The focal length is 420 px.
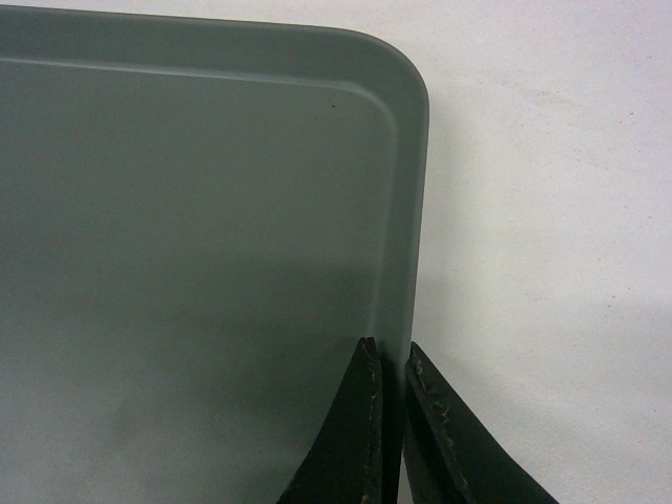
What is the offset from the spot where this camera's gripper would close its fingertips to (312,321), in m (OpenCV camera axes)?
(-0.017, -0.006, 0.012)

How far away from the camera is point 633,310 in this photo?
11.8 cm

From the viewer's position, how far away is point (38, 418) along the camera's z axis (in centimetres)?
9.7

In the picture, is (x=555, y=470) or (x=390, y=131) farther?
(x=390, y=131)

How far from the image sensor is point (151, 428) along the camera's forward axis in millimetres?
97

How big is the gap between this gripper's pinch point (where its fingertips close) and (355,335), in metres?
0.012

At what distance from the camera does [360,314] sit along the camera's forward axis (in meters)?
0.114

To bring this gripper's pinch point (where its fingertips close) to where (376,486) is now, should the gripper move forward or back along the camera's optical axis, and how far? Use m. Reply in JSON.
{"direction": "back", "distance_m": 0.039}

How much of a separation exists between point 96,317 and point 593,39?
0.204m

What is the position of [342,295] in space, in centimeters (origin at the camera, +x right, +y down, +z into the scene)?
(0.0, 1.0, 11.7)

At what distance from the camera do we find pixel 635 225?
131 millimetres

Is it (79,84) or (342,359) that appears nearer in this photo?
(342,359)

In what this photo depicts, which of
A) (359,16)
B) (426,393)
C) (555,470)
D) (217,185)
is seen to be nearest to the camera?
(426,393)

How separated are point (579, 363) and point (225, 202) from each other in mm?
111

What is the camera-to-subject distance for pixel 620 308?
0.119 m

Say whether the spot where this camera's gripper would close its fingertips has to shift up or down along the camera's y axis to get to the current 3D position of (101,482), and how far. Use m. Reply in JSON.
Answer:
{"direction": "down", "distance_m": 0.027}

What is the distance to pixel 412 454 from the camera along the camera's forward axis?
80 mm

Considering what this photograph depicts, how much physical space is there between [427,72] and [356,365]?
0.385 ft

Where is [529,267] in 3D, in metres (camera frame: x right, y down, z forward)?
(0.055, 0.002, 0.124)

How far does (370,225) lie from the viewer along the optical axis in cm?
12.8

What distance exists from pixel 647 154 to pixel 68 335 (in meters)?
0.188

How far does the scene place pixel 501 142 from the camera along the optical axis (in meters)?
0.144

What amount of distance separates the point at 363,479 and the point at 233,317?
64 mm

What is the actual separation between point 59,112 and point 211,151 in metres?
0.057

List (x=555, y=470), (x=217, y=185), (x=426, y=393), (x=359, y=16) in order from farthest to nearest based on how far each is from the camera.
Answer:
(x=359, y=16)
(x=217, y=185)
(x=555, y=470)
(x=426, y=393)

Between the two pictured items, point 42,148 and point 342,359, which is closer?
point 342,359

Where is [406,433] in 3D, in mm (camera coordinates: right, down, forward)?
(12, 34, 81)
